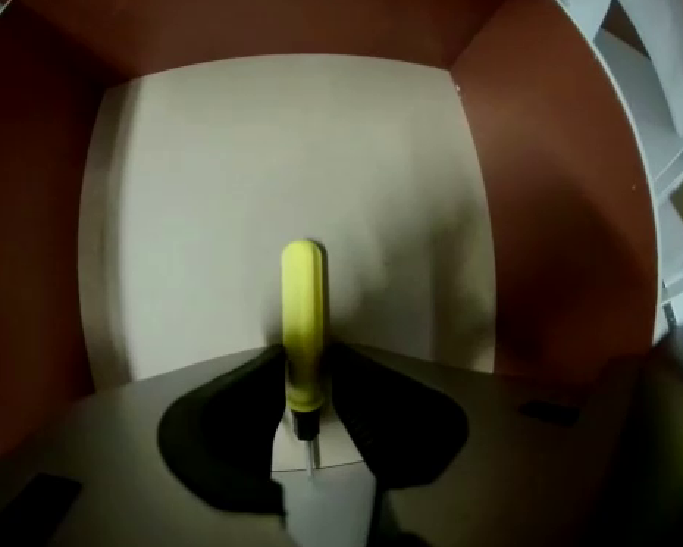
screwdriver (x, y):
column 304, row 315
